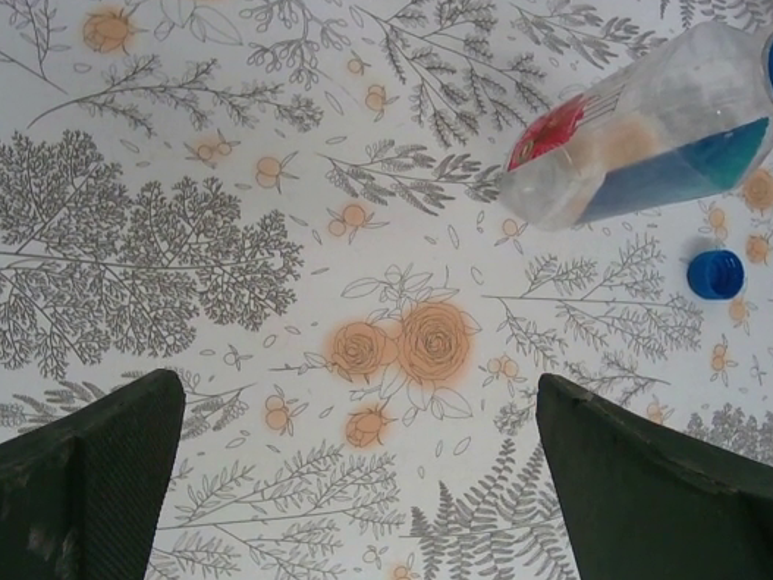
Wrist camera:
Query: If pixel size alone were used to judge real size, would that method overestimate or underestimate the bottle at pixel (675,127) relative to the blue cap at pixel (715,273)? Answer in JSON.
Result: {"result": "overestimate"}
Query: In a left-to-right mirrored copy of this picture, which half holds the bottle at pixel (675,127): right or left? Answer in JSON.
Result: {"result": "left"}
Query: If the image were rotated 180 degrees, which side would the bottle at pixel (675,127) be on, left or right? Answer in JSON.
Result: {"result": "left"}
